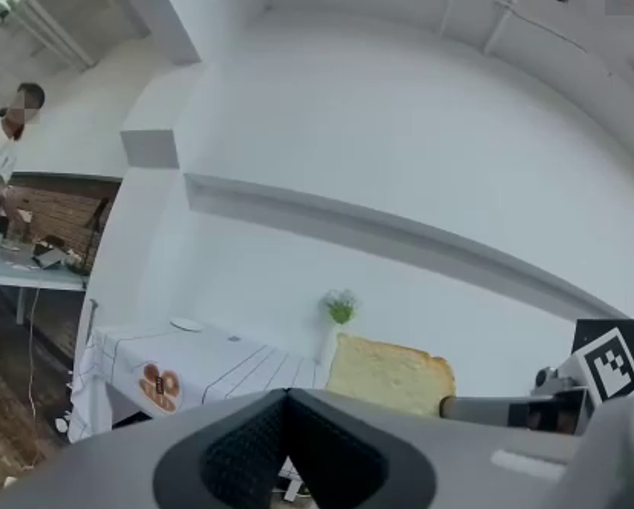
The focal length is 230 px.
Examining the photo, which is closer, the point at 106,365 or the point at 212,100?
the point at 106,365

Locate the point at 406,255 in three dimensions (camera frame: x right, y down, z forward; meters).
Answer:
(0.456, -0.001, 1.157)

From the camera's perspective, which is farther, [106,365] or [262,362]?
[262,362]

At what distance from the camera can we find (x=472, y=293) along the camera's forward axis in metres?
1.114

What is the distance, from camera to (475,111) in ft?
3.838

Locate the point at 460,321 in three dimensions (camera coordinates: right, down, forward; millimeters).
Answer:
(750, 328, 1085)

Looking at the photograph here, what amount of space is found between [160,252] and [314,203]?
0.839 metres

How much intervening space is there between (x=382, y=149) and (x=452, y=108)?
0.584m

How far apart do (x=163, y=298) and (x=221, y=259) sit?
417mm

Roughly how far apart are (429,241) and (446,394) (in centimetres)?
110.4

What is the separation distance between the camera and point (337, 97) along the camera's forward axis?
118.1cm

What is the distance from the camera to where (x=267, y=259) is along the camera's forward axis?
115.5 cm

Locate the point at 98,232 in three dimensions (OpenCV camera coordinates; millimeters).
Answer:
(-1401, -185, 1134)

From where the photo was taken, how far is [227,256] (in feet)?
3.809

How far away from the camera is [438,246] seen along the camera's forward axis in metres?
1.168

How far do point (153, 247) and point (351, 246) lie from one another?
998mm

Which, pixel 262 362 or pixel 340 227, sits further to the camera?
pixel 340 227

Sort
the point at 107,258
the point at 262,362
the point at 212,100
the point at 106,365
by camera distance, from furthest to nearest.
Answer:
the point at 212,100 → the point at 107,258 → the point at 262,362 → the point at 106,365

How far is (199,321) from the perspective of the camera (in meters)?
1.091

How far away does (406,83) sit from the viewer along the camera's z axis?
1.206 meters

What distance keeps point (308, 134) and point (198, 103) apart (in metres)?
0.628

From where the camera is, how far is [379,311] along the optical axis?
3.604 ft

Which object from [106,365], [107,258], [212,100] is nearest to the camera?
[106,365]
